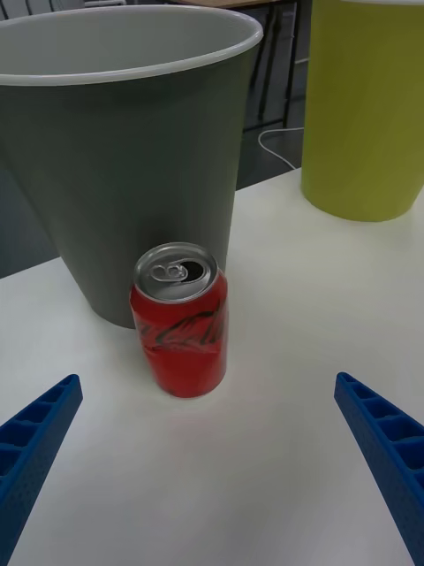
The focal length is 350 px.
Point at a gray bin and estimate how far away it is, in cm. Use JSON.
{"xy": [114, 138], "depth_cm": 18.9}
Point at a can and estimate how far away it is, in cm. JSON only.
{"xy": [180, 307], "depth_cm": 20.6}
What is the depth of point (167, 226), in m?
0.252
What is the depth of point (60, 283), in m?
0.388
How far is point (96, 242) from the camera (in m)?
0.253
